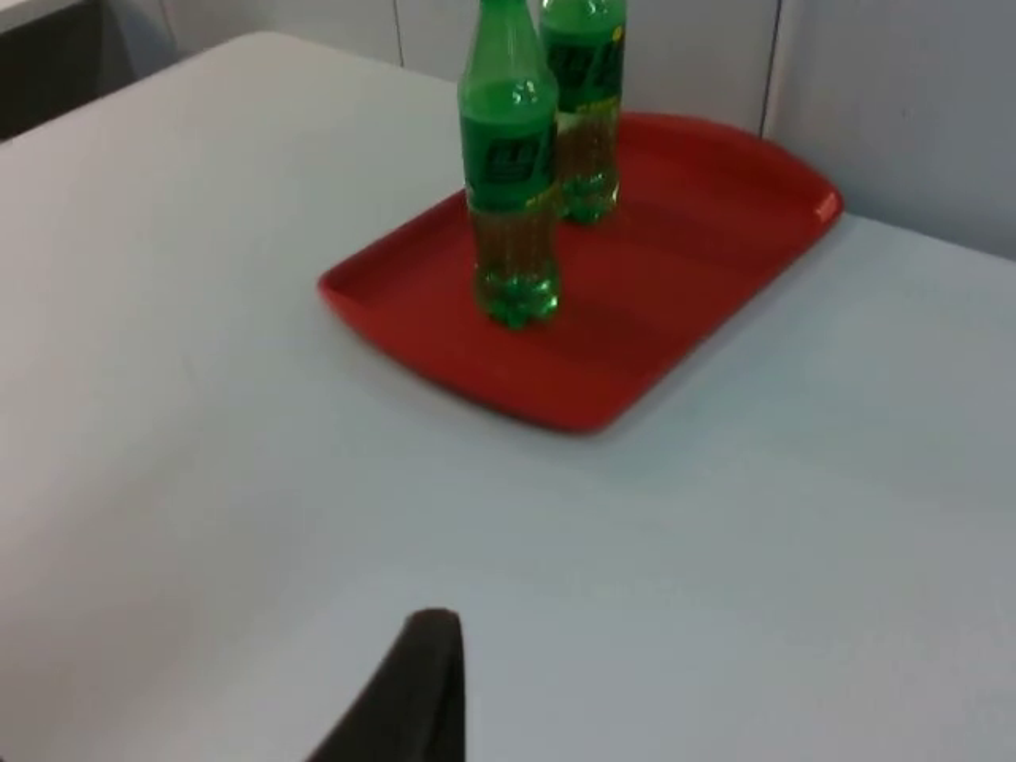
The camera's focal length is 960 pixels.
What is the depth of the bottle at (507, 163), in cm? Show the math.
Actual size ≈ 5.6 cm
Endpoints: (464, 164), (555, 163)
Size in the image = √((555 − 464)² + (164 − 163)²) = 91 px
Depth = focal length × actual size ÷ size in the image = 960 × 5.6 ÷ 91 = 59.1 cm
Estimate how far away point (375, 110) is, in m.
0.95
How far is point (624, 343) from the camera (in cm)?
66.0
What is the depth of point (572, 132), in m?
0.72
